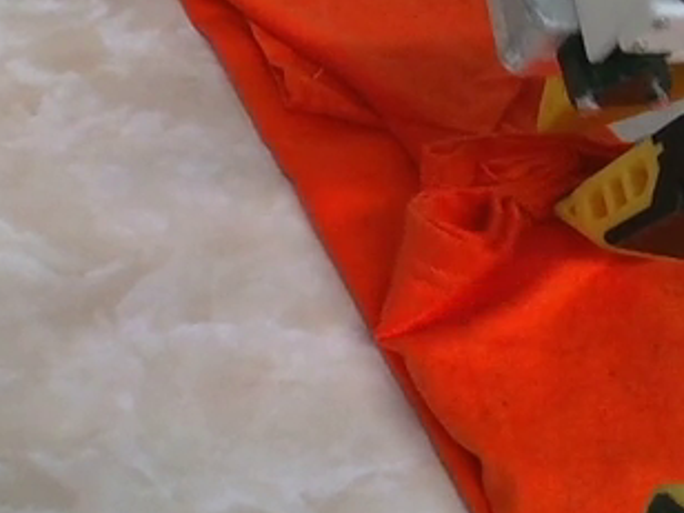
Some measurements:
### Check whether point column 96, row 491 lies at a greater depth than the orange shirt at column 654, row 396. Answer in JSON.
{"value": false}

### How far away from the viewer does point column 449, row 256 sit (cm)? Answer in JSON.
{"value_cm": 29.0}

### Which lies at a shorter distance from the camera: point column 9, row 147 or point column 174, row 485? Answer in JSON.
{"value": "point column 174, row 485"}

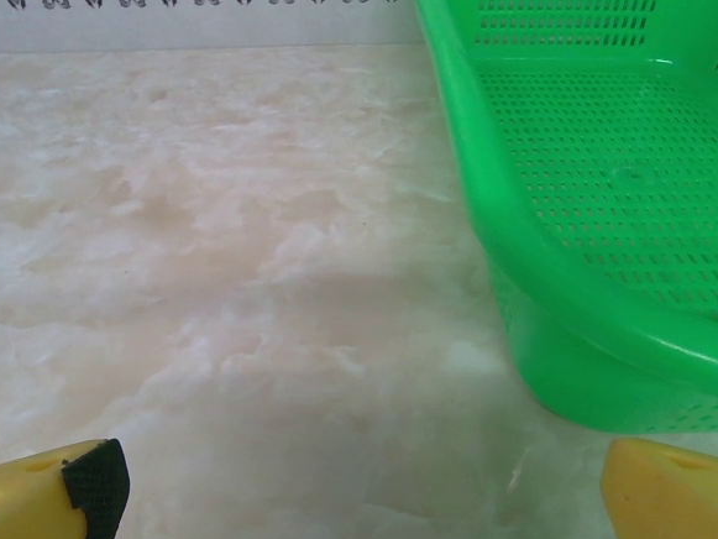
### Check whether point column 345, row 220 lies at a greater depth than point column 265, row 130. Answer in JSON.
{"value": false}

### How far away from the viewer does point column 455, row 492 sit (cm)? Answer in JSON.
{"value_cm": 16.5}

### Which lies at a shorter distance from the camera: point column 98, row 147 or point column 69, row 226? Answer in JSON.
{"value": "point column 69, row 226"}

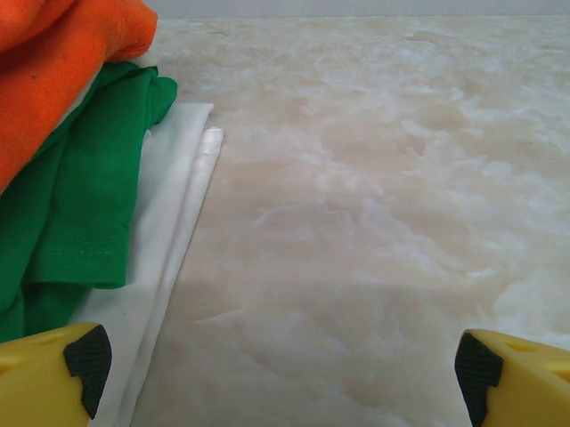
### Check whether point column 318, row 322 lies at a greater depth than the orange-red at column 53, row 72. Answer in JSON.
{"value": true}

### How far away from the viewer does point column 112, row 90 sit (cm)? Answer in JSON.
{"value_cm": 19.6}

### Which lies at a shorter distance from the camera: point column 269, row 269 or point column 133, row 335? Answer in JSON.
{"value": "point column 133, row 335"}

